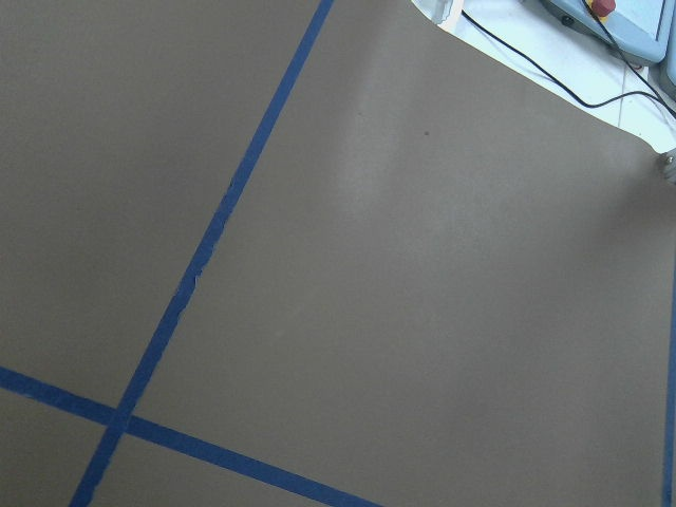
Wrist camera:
Relative to the camera, the spot at pixel (457, 135) sits at a depth of 42.0 cm.
The scene depth at the spot at pixel (558, 224) is 42.7 cm.
Of the two, the spot at pixel (424, 113) and the spot at pixel (645, 109), the one nearest the camera is the spot at pixel (424, 113).
The spot at pixel (557, 346) has a depth from the camera of 38.9 cm.
From the viewpoint of this photo, the spot at pixel (152, 277) is 30.7 cm away.
